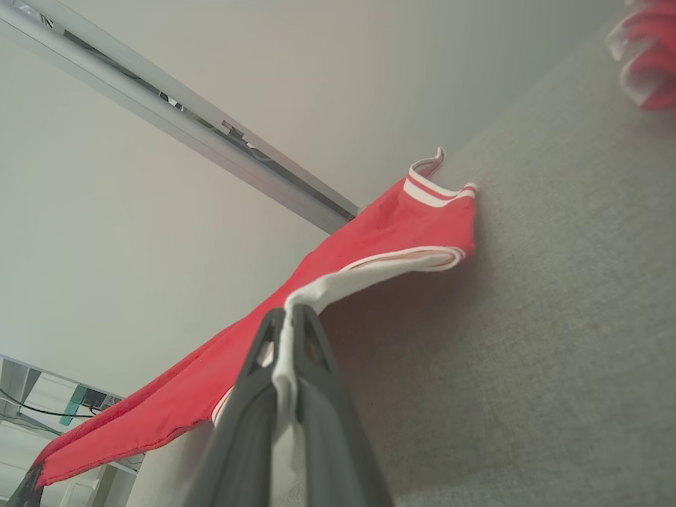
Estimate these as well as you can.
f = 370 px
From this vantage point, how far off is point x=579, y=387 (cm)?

13.9 centimetres

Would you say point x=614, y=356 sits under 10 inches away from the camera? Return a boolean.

true

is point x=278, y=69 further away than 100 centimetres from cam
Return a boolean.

false

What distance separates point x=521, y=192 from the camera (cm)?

22.1 centimetres

